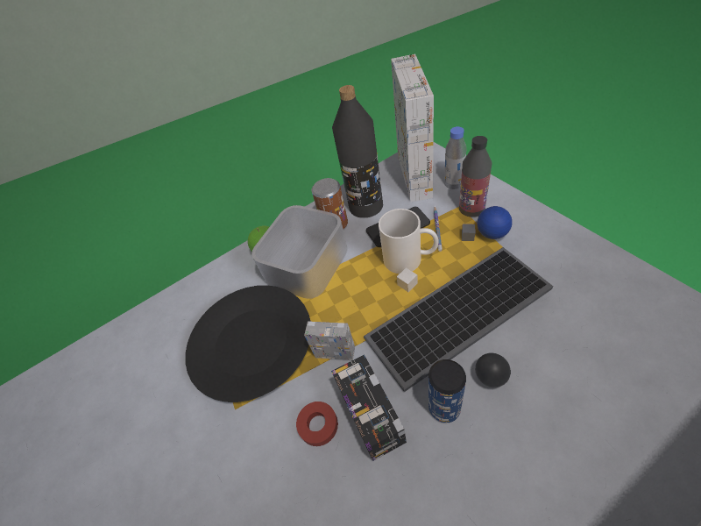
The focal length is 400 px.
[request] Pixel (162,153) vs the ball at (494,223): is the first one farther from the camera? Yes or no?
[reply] Yes.
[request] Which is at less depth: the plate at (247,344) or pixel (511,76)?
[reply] The plate at (247,344).
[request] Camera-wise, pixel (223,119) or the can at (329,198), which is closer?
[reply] The can at (329,198).
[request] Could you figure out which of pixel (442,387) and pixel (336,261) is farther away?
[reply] Pixel (336,261).
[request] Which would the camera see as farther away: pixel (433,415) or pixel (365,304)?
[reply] Pixel (365,304).
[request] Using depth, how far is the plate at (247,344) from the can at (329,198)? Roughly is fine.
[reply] 36 cm.
